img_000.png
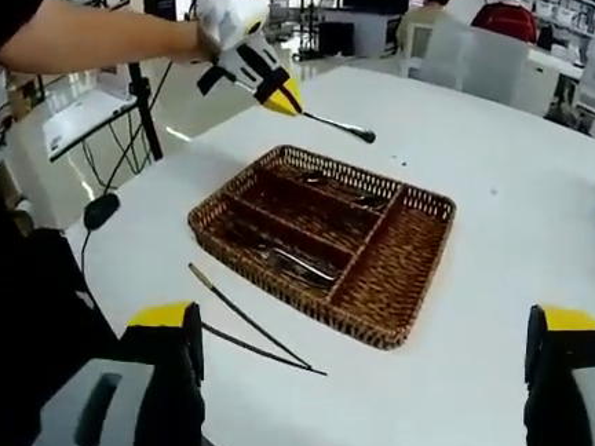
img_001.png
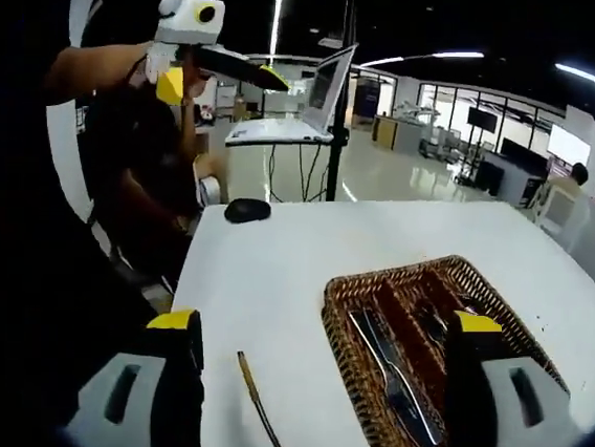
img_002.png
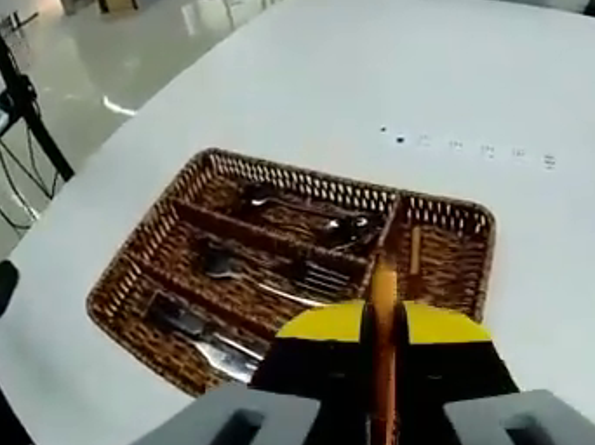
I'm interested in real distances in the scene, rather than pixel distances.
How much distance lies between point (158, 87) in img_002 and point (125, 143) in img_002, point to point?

216.2 centimetres

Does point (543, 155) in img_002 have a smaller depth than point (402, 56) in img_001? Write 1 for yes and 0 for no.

1

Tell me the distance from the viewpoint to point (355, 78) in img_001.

542.7 centimetres

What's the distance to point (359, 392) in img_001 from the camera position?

15.7 centimetres

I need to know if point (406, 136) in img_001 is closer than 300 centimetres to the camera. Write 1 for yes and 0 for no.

0

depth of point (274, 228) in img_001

44.2 centimetres

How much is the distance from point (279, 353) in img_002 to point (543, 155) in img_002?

45.5 centimetres

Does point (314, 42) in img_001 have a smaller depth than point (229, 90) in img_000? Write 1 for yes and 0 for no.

0

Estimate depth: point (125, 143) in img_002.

59.0 centimetres

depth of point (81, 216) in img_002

50.7 centimetres

